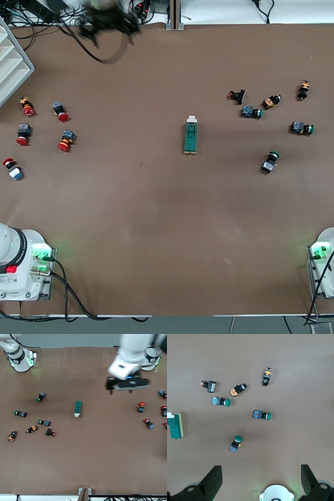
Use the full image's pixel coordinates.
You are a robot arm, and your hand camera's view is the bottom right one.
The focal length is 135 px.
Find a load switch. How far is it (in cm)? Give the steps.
Location: (174, 426)
Edge pixels: (172, 413), (176, 438)
Apparent span = sqrt((176 - 172)^2 + (438 - 413)^2) = 25 px
Real span: about 12.4 cm
Depth = focal length * real span / apparent span = 135 * 12.4 / 25 = 67.0 cm
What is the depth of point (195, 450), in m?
0.696
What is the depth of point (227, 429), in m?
0.664
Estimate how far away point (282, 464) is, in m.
0.694
